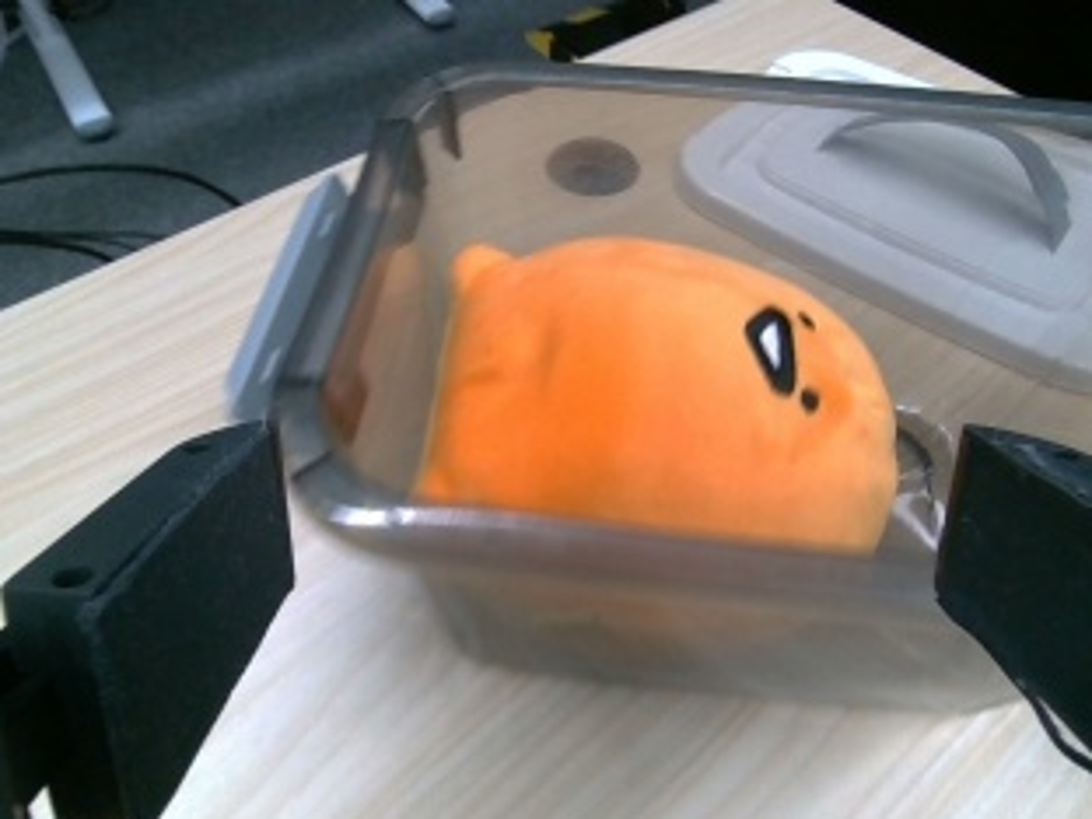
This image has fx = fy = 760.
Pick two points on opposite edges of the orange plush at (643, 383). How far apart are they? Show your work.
Actual span: about 12.4 cm
Edges: (447, 358), (892, 415)
Span in pixels = sqrt((892 - 447)^2 + (415 - 358)^2) = 449 px
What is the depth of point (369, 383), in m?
0.183
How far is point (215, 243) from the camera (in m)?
0.372
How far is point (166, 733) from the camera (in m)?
0.070
